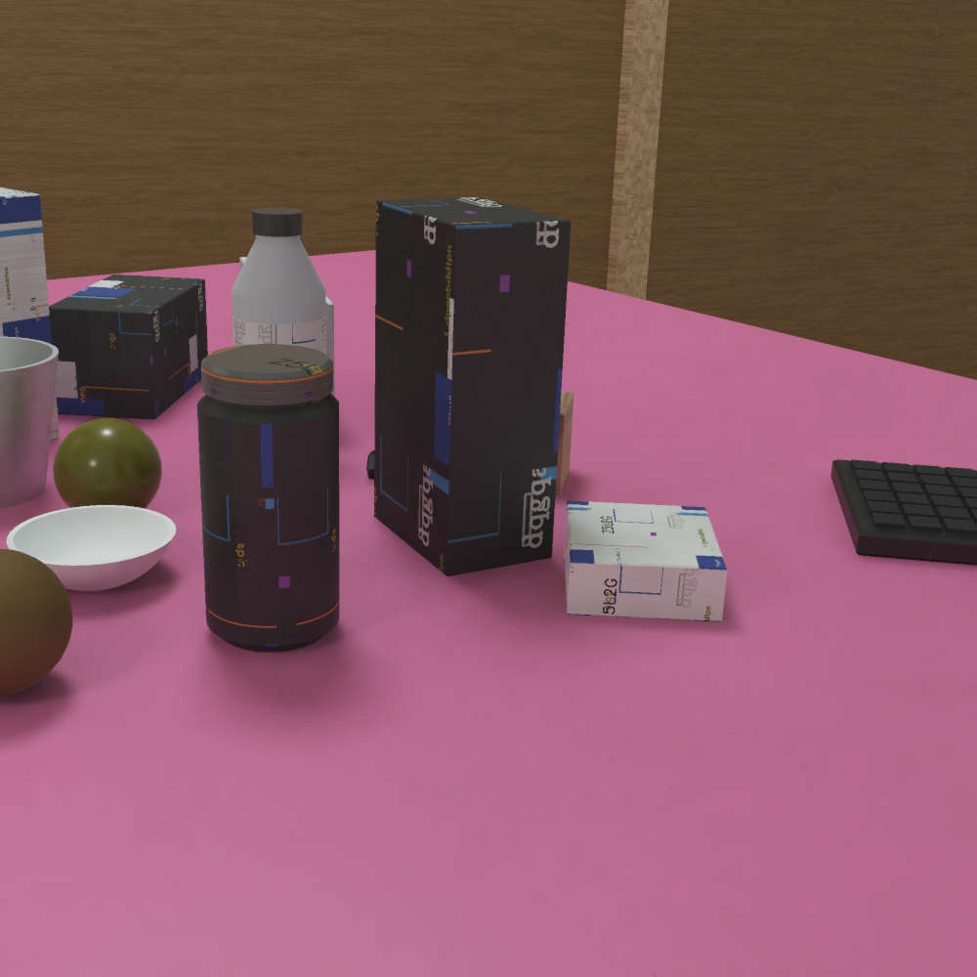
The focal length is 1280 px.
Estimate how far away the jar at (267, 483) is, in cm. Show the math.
Physical size: about 13.3 cm
Edge pixels: (267, 344), (269, 652)
Size in pixels = sqrt((269 - 267)^2 + (652 - 344)^2) = 308 px
Depth = focal length * physical size / size in pixels = 1280 * 13.3 / 308 = 55.3 cm
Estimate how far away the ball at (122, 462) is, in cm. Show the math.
Physical size: about 5.4 cm
Edge pixels: (54, 462), (160, 463)
Size in pixels = sqrt((160 - 54)^2 + (463 - 462)^2) = 106 px
Depth = focal length * physical size / size in pixels = 1280 * 5.4 / 106 = 65.2 cm
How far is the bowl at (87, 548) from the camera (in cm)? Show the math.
Physical size: about 7.3 cm
Edge pixels: (9, 548), (167, 548)
Size in pixels = 167 - 9 = 158 px
Depth = focal length * physical size / size in pixels = 1280 * 7.3 / 158 = 59.1 cm
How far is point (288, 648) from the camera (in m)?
0.562
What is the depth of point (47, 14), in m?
2.712
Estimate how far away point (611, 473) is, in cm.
81.0
